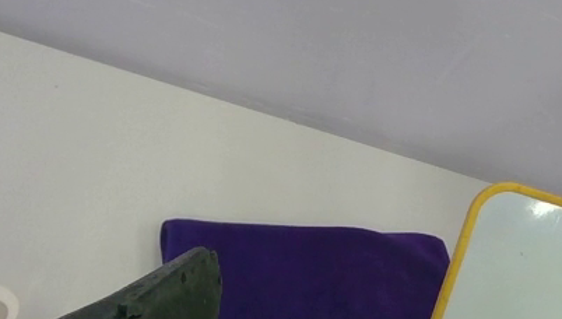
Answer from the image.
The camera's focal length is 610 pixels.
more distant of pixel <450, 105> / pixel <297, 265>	Pixel <450, 105>.
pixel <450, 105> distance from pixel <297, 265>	0.298 m.
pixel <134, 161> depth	0.645 m.
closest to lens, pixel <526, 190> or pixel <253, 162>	Pixel <526, 190>.
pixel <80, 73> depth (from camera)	0.719 m.
